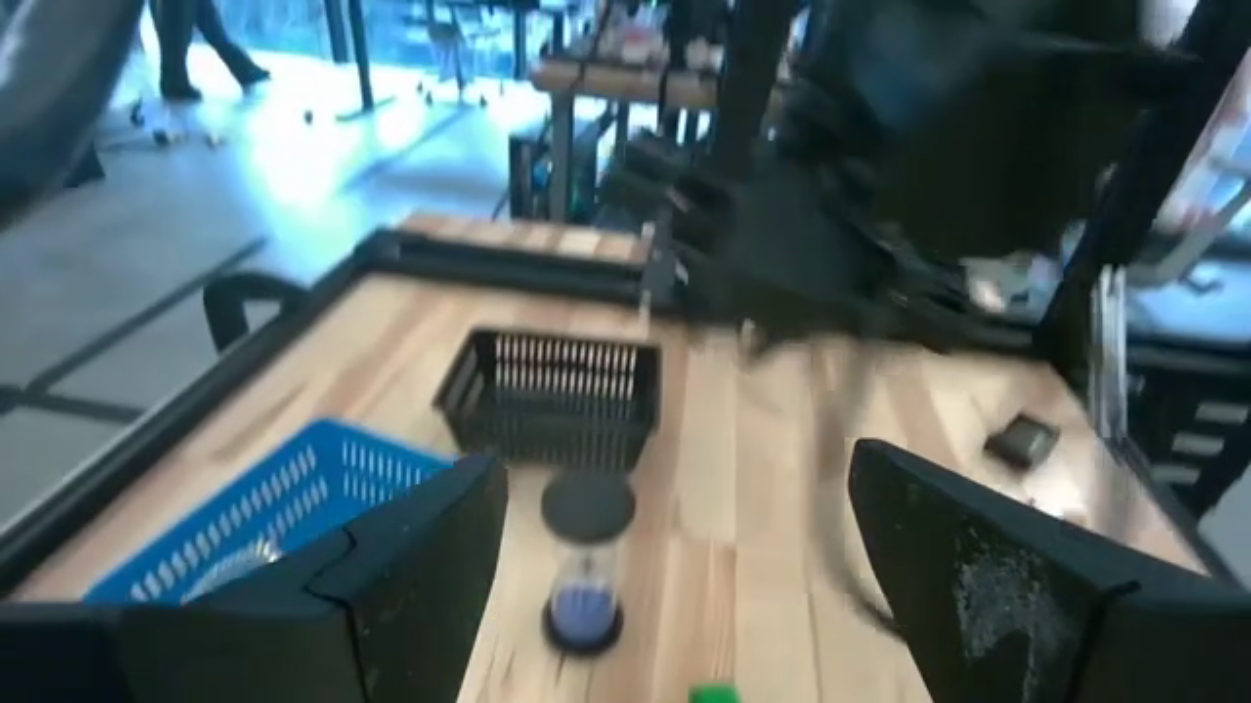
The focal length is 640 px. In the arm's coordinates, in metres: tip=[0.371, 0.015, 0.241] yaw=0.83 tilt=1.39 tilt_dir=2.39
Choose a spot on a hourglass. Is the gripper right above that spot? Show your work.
Hourglass: at (581, 569)
Where the gripper would land: below the image
Gap right in the image ≈ -0.022 m
Gap up in the image ≈ 0.146 m
Image right, in the arm's axes = (cos(yaw), sin(yaw)) = (cos(0.83), sin(0.83)) = (0.675, 0.738)
Image up, in the arm's axes = (-sin(yaw), cos(yaw)) = (-0.738, 0.675)
Move = gap right × image right + gap up × image up = -0.022 × (0.675, 0.738) + 0.146 × (-0.738, 0.675) = (-0.123, 0.082) m
Goal = tip + move = (0.371, 0.015) + (-0.123, 0.082) = (0.248, 0.097) m
Distance to move = √((-0.123)² + 0.082²) = 0.148 m
Lined up (within 0.02 m)? 0.148 ≥ 0.02, so no
